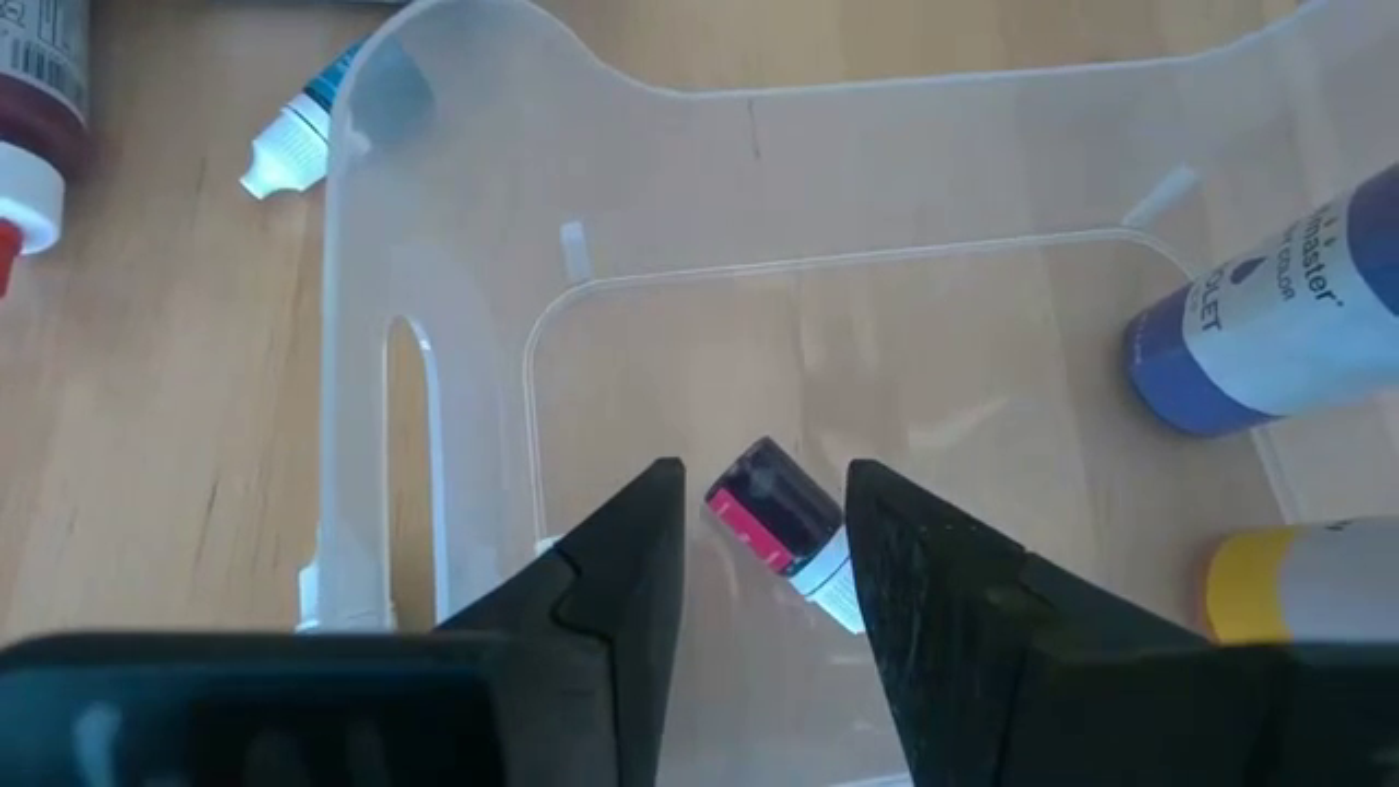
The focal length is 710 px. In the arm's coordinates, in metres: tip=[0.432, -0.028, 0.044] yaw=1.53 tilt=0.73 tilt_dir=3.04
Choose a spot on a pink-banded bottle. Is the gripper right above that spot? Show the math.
Pink-banded bottle: pixel (755, 486)
Spot straight below the gripper: (741, 550)
Error right in the picture ≈ 0.003 m
Error up in the picture ≈ 0.012 m
Picture right, in the arm's axes = (cos(yaw), sin(yaw)) = (cos(1.53), sin(1.53)) = (0.041, 0.999)
Picture up, in the arm's axes = (-sin(yaw), cos(yaw)) = (-0.999, 0.041)
Move = error right × picture right + error up × picture up = 0.003 × (0.041, 0.999) + 0.012 × (-0.999, 0.041) = (-0.012, 0.003) m
New position = tip + move = (0.432, -0.028) + (-0.012, 0.003) = (0.420, -0.025) m
Distance to move = √((-0.012)² + 0.003²) = 0.012 m
Lined up (within 0.02 m)? 0.012 < 0.02, so yes
